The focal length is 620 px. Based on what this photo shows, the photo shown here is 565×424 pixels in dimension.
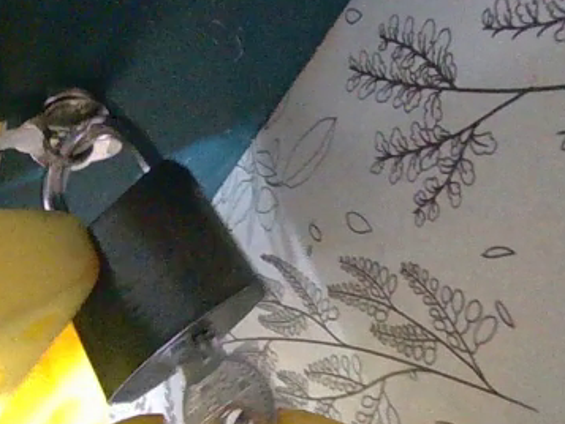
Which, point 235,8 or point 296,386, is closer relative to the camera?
point 235,8

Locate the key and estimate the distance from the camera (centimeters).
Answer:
(227, 405), 9.9 centimeters

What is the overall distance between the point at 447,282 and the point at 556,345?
0.060ft

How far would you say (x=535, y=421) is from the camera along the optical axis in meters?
0.08

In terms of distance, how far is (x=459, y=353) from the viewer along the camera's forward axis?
0.09 m

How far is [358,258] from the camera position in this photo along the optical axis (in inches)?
4.34

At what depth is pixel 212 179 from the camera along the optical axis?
0.15 m

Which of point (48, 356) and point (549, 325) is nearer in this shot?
point (549, 325)

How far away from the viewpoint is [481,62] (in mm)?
88

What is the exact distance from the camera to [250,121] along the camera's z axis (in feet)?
0.44

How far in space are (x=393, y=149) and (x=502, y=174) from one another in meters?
0.02

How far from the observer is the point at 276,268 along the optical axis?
134 mm

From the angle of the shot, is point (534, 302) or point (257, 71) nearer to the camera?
point (534, 302)

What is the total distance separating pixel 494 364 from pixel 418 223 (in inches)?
0.92

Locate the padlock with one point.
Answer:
(163, 282)

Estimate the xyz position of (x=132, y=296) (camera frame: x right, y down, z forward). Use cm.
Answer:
(-2.4, 1.4, 9.8)

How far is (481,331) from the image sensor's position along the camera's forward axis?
0.09 meters

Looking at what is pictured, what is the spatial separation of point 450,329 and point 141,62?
6.7 cm

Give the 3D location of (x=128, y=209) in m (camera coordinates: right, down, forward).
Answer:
(-0.026, 0.000, 0.102)
